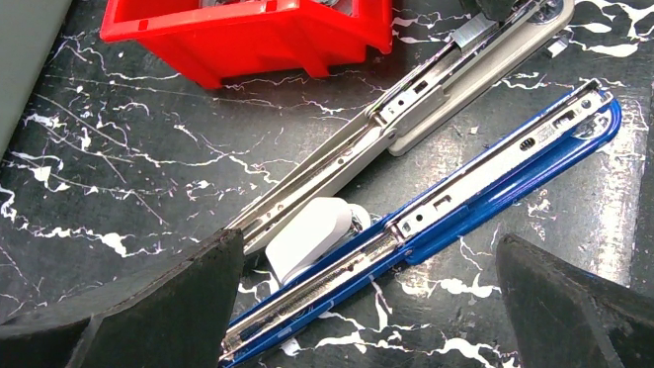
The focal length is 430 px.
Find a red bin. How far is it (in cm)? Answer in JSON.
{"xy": [217, 43], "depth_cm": 27.8}
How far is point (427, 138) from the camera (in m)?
0.28
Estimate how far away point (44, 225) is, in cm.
34.7
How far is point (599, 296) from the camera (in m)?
0.09
